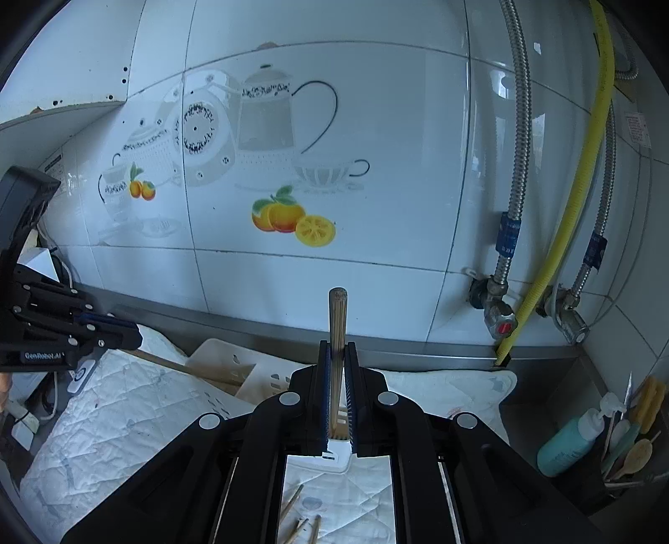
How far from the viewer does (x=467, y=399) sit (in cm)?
33.5

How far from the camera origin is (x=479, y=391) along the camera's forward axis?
12.61 inches

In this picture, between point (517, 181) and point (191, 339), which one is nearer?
point (517, 181)

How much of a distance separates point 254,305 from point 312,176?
0.645 feet

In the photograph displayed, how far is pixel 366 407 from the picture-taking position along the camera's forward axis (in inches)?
2.96

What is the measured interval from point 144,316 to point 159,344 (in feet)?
0.196

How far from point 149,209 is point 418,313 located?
0.411m

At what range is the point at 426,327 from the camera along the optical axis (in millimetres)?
327

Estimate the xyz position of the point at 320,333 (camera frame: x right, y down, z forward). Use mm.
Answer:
(-19, 67, 354)

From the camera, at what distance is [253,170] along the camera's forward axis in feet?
0.850

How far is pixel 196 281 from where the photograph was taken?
0.351 metres

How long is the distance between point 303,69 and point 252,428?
0.294 meters

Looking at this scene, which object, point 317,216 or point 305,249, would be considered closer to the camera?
point 317,216

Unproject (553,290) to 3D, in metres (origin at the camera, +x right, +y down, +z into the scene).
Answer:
(0.288, 0.008, 0.246)

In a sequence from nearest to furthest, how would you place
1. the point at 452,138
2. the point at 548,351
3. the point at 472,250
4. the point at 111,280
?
1. the point at 452,138
2. the point at 472,250
3. the point at 548,351
4. the point at 111,280

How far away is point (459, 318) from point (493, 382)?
0.119 m

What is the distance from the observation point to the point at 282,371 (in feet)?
0.891

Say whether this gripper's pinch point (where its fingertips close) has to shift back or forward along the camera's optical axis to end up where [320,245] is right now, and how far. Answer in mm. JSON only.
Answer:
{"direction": "forward", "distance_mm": 165}

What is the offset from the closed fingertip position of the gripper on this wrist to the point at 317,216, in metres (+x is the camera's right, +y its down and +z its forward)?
(-0.019, -0.112, 0.147)

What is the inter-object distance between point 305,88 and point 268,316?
0.297m

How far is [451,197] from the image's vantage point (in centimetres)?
24.1

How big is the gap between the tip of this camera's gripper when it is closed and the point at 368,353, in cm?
21.6

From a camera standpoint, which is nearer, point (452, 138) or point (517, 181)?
point (517, 181)

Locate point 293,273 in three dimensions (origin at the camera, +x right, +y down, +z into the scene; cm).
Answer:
(-4.9, -1.4, 31.7)

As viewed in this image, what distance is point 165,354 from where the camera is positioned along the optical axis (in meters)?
0.395

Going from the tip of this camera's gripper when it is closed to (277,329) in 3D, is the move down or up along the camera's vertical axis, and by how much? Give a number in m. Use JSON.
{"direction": "down", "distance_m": 0.028}

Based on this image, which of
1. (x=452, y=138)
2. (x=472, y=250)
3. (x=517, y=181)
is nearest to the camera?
(x=517, y=181)
